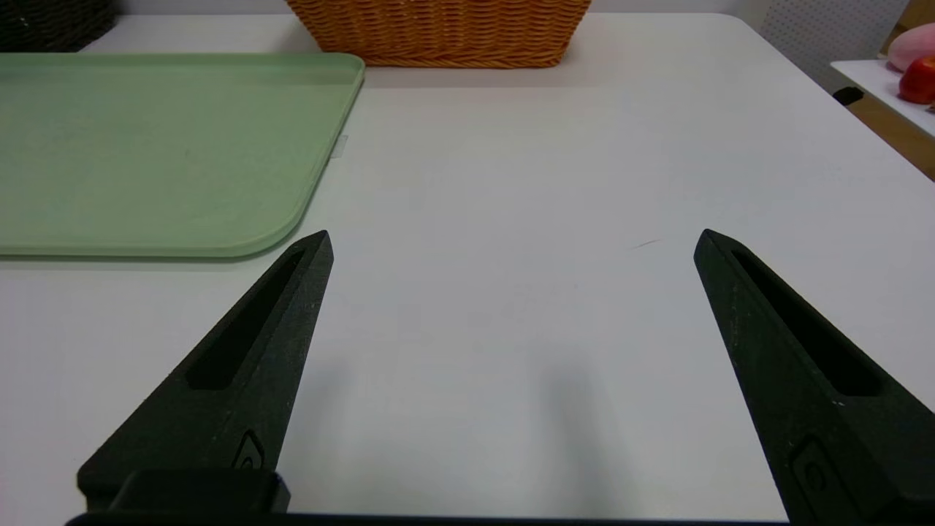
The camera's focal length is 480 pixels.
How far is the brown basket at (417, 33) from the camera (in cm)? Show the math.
Physical span ≈ 23.2 cm
Edge pixels: (312, 33), (572, 33)
Span in the image = 572 − 312 = 260 px
Depth = focal length × physical span ÷ span in the image = 480 × 23.2 ÷ 260 = 42.8 cm
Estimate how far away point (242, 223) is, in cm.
28.2
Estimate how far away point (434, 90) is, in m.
0.417
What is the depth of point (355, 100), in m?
0.405
